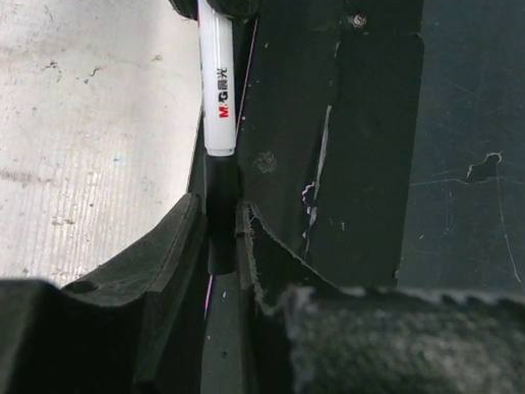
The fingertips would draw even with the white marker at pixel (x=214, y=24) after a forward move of 0.028 m.
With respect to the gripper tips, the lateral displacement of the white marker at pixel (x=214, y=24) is 0.001 m left.
